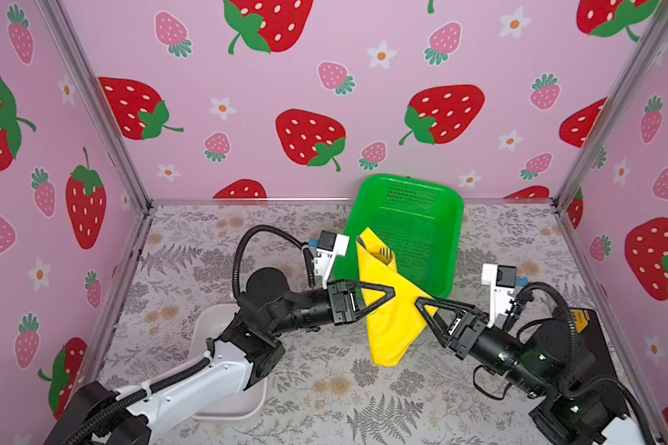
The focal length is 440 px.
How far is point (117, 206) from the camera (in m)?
1.181
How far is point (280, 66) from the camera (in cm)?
96.5
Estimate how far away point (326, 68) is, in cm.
99.1
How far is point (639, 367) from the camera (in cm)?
97.6
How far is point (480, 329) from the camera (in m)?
0.598
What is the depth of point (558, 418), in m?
0.555
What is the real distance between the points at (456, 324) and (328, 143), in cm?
66.4
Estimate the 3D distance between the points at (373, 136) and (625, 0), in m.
0.579
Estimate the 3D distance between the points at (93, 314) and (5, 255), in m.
0.325
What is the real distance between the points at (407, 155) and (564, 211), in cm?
50.7
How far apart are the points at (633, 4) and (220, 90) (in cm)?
88.8
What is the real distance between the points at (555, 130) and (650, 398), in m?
0.652
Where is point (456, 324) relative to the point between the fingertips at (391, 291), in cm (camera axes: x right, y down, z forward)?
8.5, 4.0, -6.2
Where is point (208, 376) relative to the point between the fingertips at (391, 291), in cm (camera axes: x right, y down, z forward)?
-24.5, 8.9, -14.5
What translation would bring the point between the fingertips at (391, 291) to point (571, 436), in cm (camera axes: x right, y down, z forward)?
20.7, 16.7, -13.6
